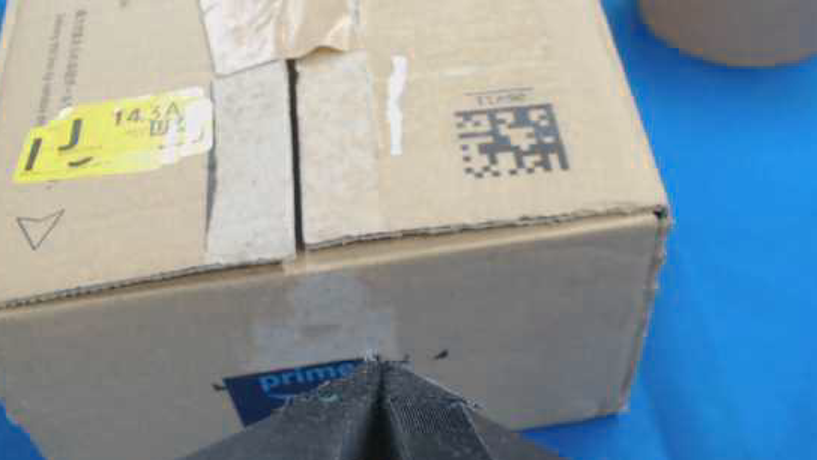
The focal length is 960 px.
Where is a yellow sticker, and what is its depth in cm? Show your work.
Pixel: (141, 134)
Edge pixels: (22, 152), (212, 123)
Apparent size = sqrt((212 - 22)^2 + (152 - 123)^2) = 192 px
True size ≈ 5.9 cm
Distance from the camera = focal length * true size / apparent size = 960 * 5.9 / 192 = 29.5 cm
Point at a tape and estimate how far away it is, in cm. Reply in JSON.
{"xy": [745, 33], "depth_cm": 42.7}
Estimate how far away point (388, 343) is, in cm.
28.8
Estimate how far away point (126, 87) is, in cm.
30.7
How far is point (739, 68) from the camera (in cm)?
44.1
